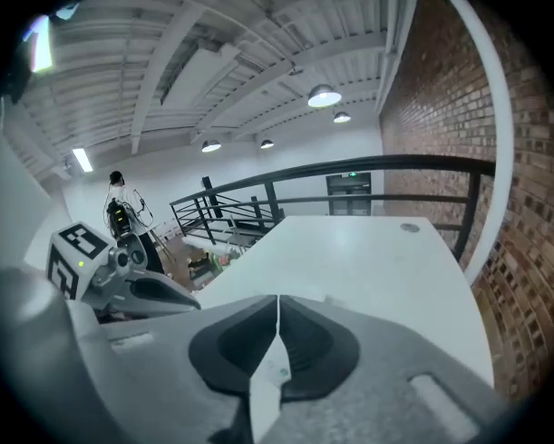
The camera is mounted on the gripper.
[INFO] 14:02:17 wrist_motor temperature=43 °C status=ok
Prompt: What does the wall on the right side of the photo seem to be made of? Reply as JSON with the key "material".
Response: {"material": "brick"}

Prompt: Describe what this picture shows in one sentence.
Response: A fisheye view over a gripper shows a white tabletop beside a dark railing in a large room with hanging lamps, with a person standing in the background on the left.

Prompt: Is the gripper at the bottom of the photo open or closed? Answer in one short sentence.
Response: The gripper is closed.

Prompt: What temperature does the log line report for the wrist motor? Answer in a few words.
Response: 43 °C

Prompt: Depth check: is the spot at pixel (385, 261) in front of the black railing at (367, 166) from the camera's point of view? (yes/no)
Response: Yes

